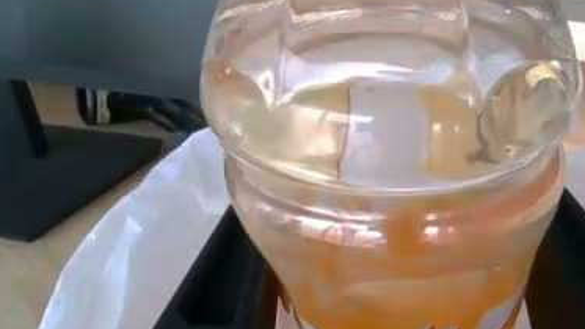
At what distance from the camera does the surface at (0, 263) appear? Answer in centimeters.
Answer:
Estimated at 38 centimeters.
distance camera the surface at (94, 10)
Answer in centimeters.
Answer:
Maybe 40 centimeters.
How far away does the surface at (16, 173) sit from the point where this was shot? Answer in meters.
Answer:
0.50 meters, roughly.
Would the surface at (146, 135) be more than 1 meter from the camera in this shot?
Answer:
no
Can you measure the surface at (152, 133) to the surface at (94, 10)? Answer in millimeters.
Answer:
It's about 197 millimeters.
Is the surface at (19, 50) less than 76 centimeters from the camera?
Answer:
yes
